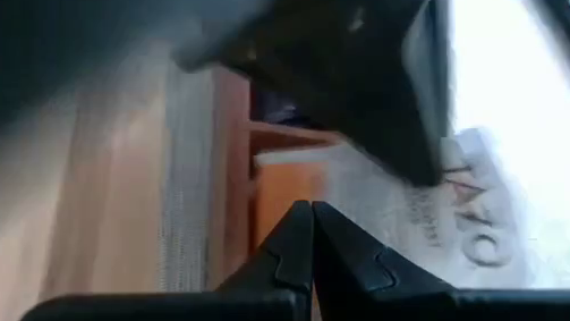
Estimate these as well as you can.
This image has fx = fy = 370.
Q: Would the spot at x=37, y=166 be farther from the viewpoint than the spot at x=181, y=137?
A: No
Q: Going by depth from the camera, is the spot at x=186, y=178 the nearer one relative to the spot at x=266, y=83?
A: No
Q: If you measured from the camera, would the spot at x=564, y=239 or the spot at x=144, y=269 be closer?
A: The spot at x=144, y=269
